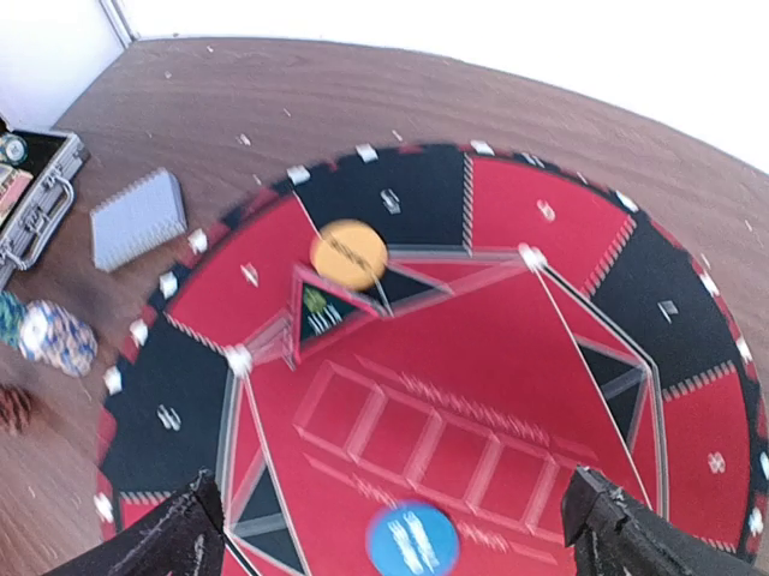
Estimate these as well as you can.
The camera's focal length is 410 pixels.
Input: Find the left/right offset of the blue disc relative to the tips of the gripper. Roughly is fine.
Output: Right 11 millimetres.
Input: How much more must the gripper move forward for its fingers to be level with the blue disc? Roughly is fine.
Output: 60 millimetres.
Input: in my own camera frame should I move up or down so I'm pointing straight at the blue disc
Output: Down.
